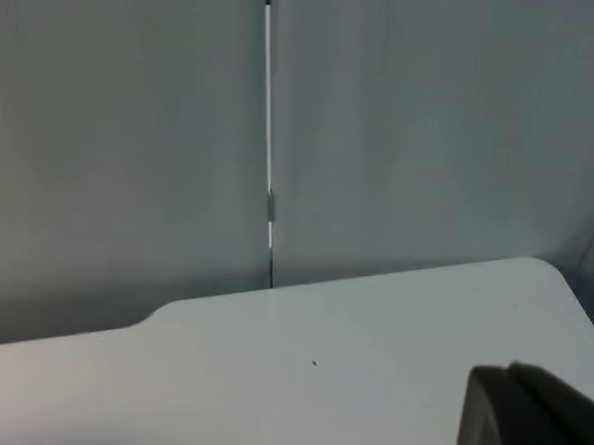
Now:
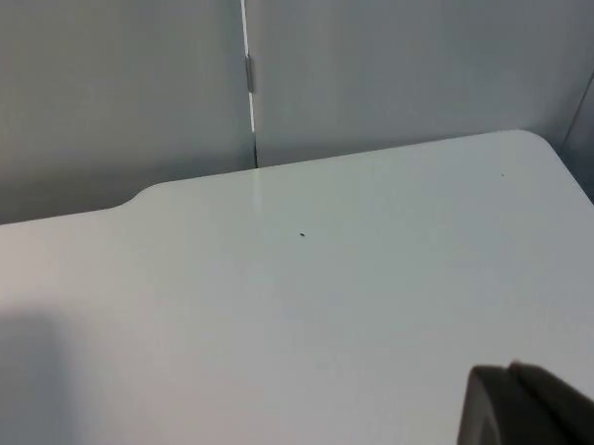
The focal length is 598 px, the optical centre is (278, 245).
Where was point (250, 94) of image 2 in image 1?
[270, 222]
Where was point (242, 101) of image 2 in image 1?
[261, 228]
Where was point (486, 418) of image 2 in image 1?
on the gripper
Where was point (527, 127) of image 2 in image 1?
[538, 255]
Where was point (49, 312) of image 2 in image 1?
[62, 442]
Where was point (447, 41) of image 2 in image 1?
[463, 182]
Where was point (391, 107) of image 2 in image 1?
[406, 235]
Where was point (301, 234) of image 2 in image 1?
[315, 365]
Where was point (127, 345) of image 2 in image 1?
out of view
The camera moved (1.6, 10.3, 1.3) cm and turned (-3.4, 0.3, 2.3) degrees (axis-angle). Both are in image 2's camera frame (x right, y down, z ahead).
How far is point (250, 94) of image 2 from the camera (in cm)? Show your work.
Match in image 1: (270, 222)
Lens distortion: small
Corrected for the turn = (270, 222) rotated by (3.4, -0.3, -2.3) degrees = (265, 187)
Shift in y = 187 - 94 = 93 px
Pixels from centre = 187 - 245 = -58 px
Depth = (focal length * move down - pixels from centre * move ahead) / shift = (598 * 10.3 - (-58) * 1.3) / 93 = (6159.4 - (-75.4)) / 93 = 6234.8 / 93 = 67.0 cm
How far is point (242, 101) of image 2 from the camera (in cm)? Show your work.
Match in image 1: (261, 228)
Lens distortion: small
Corrected for the turn = (261, 228) rotated by (3.4, -0.3, -2.3) degrees = (256, 193)
Shift in y = 193 - 101 = 92 px
Pixels from centre = 193 - 245 = -52 px
Depth = (focal length * move down - pixels from centre * move ahead) / shift = (598 * 10.3 - (-52) * 1.3) / 92 = (6159.4 - (-67.6)) / 92 = 6227 / 92 = 67.7 cm
